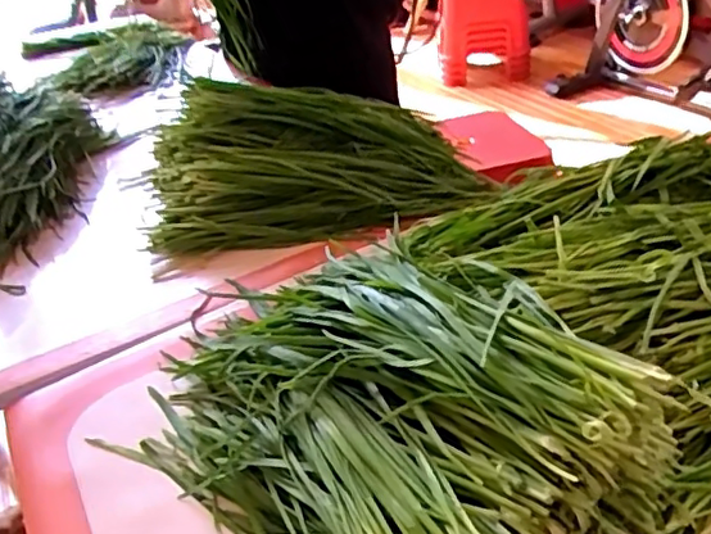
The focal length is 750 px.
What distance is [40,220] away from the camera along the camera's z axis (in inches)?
29.56

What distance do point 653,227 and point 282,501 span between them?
1.017ft

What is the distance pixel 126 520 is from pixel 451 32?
99.71 inches

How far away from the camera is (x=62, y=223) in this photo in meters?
0.77

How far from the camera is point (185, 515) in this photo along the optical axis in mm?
443

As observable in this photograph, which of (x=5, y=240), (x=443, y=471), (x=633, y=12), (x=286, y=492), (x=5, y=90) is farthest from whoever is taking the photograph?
(x=633, y=12)

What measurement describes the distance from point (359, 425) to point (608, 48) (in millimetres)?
2594

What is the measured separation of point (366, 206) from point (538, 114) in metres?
2.14

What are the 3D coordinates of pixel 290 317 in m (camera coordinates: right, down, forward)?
(-0.042, 0.033, 0.485)

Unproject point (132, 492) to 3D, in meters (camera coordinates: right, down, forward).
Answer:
(-0.139, 0.141, 0.466)

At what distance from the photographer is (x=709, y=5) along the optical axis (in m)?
2.37

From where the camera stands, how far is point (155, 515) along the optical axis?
447 mm

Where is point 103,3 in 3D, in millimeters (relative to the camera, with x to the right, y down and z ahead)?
(-685, -717, 2029)

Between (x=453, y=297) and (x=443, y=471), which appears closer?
(x=443, y=471)

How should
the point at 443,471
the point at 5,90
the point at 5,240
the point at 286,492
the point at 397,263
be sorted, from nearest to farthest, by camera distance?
the point at 443,471, the point at 286,492, the point at 397,263, the point at 5,240, the point at 5,90

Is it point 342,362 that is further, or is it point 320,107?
point 320,107

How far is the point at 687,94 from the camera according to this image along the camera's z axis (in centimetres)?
244.7

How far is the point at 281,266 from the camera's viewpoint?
652mm

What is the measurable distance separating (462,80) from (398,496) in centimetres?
266.0

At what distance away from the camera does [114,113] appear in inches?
42.03

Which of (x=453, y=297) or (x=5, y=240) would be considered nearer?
(x=453, y=297)

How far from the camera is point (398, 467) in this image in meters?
0.37

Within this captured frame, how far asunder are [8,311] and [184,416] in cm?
25.6
